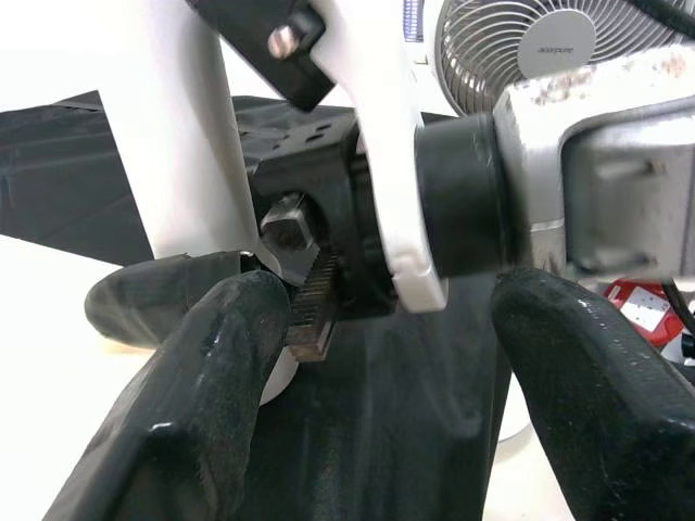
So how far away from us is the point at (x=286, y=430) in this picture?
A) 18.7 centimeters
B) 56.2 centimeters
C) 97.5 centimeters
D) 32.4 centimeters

A) 18.7 centimeters

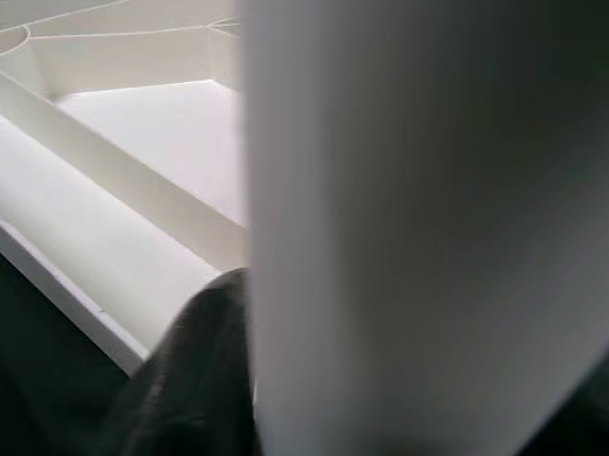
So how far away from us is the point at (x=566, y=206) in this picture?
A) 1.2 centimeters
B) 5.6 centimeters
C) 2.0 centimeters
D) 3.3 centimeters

B) 5.6 centimeters

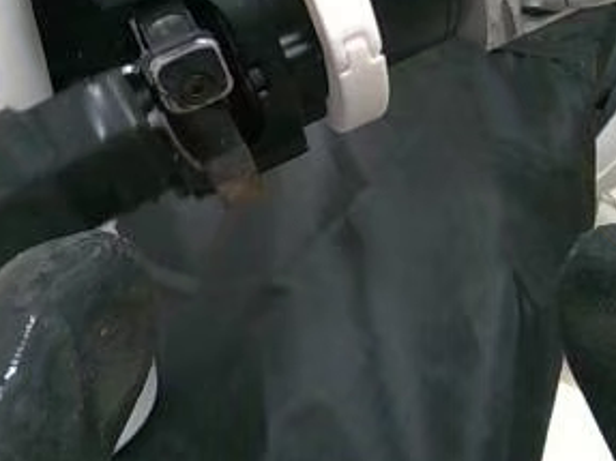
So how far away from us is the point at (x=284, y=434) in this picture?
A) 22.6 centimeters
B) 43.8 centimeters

A) 22.6 centimeters

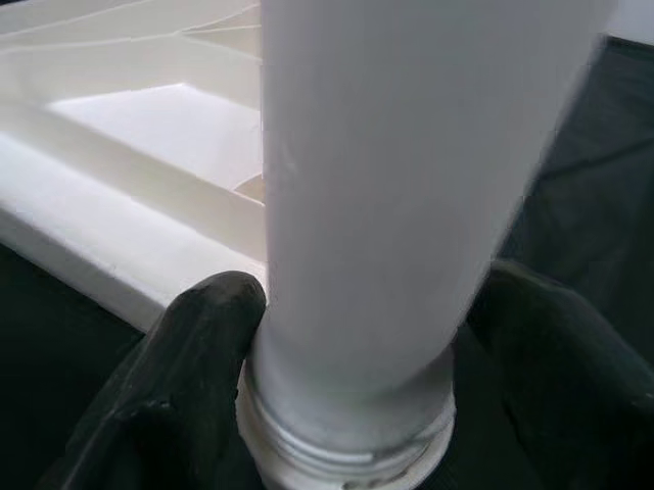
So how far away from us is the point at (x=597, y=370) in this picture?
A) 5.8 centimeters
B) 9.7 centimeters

A) 5.8 centimeters

